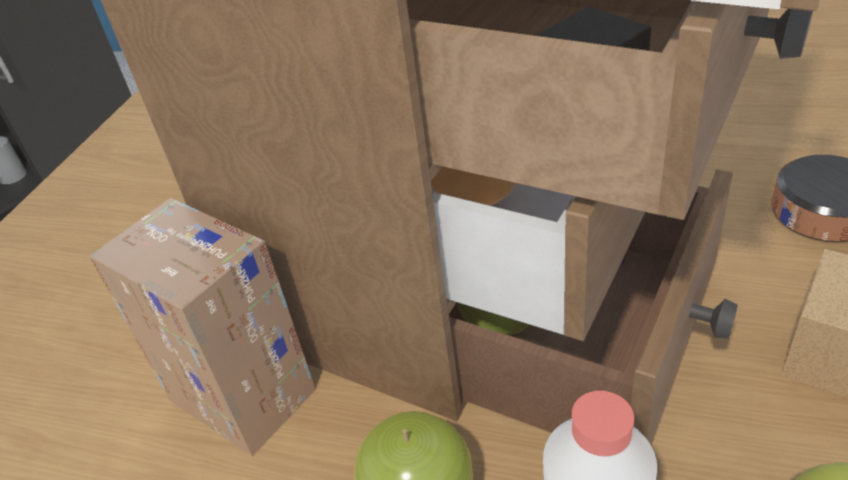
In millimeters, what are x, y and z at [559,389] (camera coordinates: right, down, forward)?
(86, 95, 475)

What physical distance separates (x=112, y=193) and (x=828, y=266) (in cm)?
68.1

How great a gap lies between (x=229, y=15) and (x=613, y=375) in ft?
0.973

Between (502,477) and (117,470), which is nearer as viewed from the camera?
(502,477)

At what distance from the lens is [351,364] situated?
557mm

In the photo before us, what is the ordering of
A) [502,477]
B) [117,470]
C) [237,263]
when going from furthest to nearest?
[117,470], [502,477], [237,263]

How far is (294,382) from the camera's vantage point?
545mm

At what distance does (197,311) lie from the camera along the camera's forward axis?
1.450ft

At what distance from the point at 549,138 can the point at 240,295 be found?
225 millimetres

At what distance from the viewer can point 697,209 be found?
1.795ft

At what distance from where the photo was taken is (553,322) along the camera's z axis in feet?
1.429

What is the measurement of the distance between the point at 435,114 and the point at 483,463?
0.255 metres

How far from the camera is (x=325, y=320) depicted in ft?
1.752

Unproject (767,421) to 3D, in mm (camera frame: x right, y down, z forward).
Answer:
(234, 123, 507)

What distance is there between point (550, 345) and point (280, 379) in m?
0.202

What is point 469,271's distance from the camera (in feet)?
1.453

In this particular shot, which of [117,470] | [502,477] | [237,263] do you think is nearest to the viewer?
[237,263]

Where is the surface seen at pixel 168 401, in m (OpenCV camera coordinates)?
(-0.199, 0.126, 0.579)

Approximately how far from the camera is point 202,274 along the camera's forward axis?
1.479ft

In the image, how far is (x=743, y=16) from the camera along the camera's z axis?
355mm

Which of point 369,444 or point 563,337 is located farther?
point 563,337

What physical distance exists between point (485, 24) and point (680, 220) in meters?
0.221
